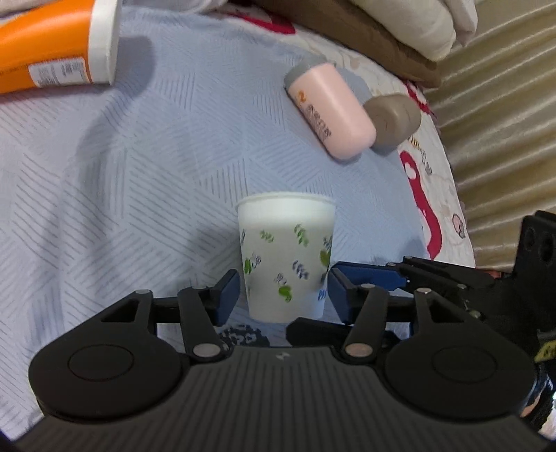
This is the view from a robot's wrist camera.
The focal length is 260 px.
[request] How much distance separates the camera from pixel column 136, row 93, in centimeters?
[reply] I'd estimate 17.3 centimeters.
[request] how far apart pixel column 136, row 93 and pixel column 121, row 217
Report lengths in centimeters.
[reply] Roughly 10.6 centimeters in a straight line.
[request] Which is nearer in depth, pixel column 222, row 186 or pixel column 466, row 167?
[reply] Pretty sure it's pixel column 222, row 186.
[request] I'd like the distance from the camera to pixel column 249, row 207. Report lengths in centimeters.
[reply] It's about 14.2 centimeters away.
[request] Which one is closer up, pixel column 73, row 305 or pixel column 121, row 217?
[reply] Pixel column 73, row 305 is closest.
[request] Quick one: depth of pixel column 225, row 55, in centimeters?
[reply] About 23.9 centimeters.
